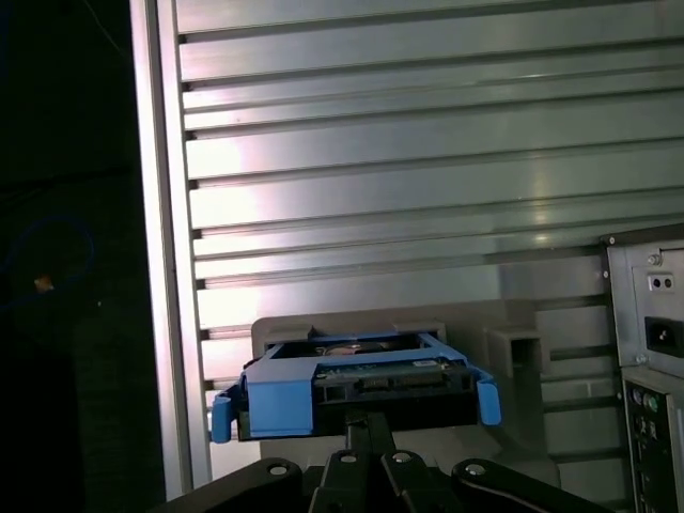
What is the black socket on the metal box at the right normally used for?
It's normally used for plugging in a power cord.
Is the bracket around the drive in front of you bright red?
No, the bracket around the drive is blue.
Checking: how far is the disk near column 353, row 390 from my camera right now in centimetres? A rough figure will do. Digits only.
18
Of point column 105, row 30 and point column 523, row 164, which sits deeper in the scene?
point column 105, row 30
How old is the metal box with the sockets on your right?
I can't tell its age from the photo.
